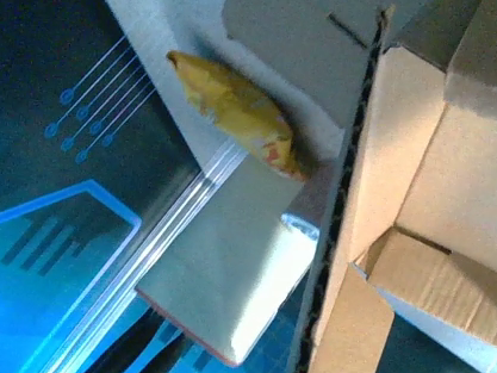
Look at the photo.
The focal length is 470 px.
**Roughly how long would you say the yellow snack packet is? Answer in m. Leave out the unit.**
0.133

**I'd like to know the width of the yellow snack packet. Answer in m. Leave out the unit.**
0.045

